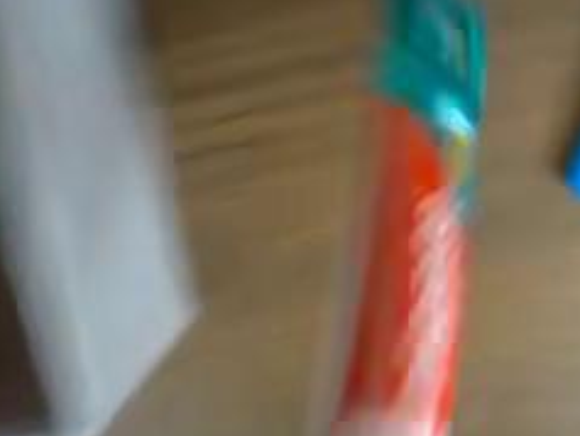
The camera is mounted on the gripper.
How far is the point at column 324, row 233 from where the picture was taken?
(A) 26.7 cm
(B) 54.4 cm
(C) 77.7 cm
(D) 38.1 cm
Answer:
A
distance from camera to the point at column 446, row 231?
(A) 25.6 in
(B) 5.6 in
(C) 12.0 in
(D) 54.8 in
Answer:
B
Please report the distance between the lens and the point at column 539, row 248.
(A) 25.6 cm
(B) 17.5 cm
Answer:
A
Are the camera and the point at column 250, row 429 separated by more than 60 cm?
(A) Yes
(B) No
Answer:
B
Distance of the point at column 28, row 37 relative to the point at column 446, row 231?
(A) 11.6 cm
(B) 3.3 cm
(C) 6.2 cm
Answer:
A
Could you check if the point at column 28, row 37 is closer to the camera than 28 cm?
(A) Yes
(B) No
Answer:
A
